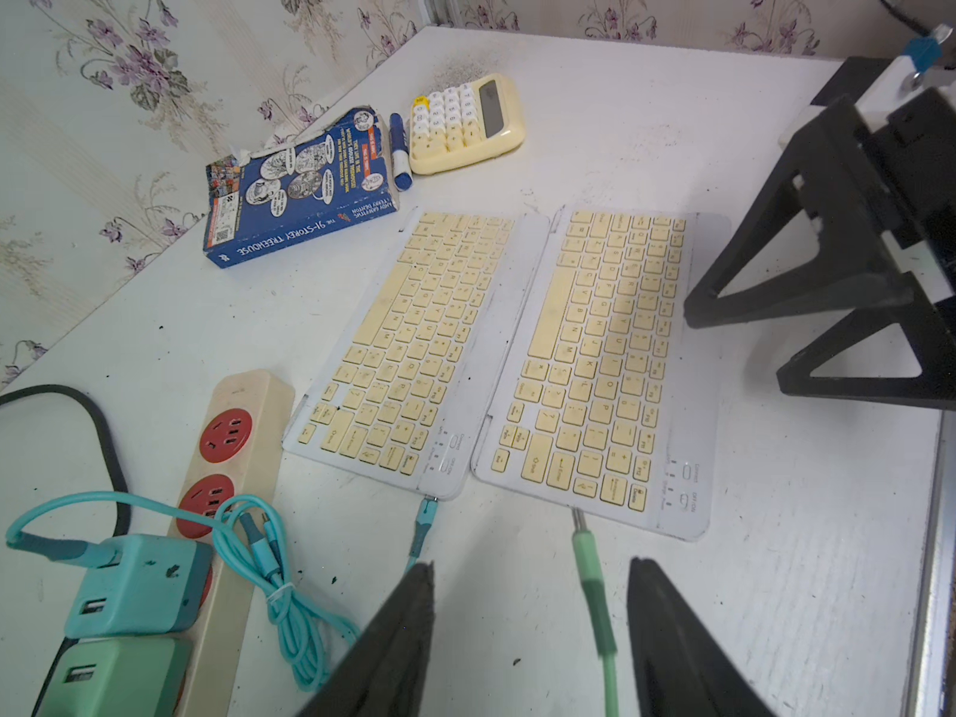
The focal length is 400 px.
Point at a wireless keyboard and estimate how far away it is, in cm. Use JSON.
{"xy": [598, 439], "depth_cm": 26.3}
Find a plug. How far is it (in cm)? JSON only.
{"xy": [141, 596], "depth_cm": 19.3}
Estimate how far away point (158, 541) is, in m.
0.21
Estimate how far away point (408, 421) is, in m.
0.29
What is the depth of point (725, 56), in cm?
46.1
